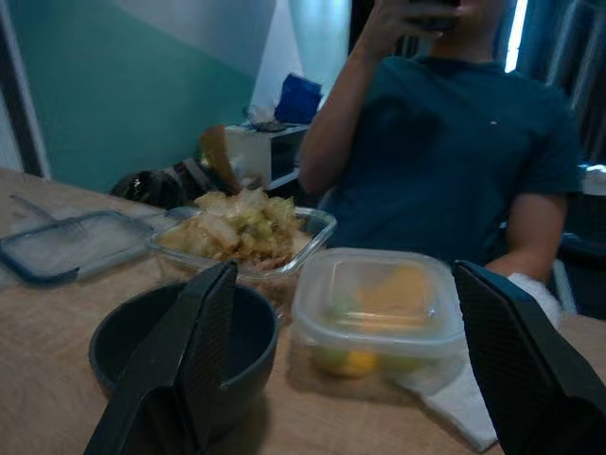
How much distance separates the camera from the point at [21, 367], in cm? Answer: 26.8
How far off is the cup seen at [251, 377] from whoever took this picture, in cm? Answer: 18.6
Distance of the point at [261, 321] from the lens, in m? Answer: 0.229
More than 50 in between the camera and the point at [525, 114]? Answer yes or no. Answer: No
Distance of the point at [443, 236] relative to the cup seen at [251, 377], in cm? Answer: 50.9
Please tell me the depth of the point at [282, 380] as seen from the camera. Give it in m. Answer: 0.263
